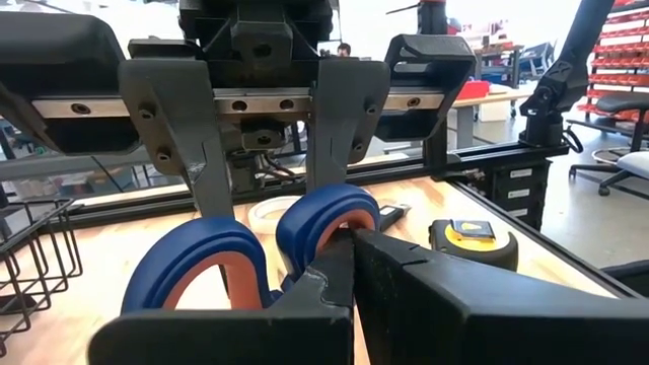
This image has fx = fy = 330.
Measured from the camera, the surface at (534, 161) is 24.7 inches away.
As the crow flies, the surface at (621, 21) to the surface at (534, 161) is 136.1 inches.
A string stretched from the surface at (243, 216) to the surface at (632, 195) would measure 100.5 inches.
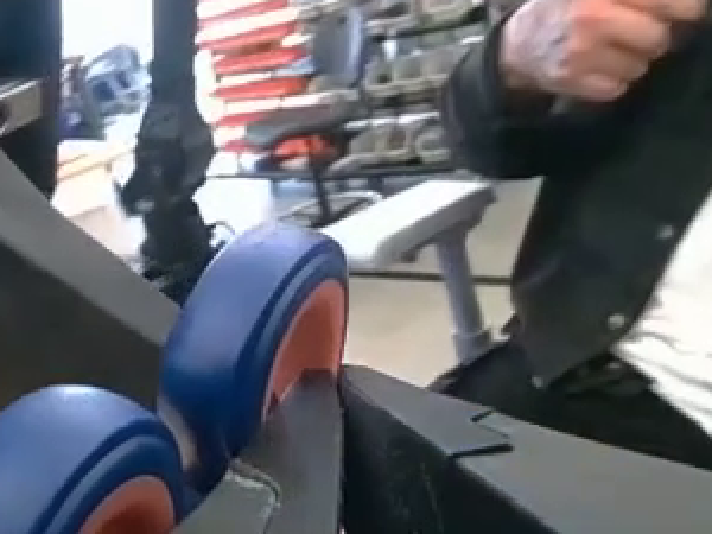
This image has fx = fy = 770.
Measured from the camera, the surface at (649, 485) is 2.4 inches away.
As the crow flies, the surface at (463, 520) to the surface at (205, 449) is 1.3 inches.
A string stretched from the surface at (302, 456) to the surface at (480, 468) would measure 0.8 inches.
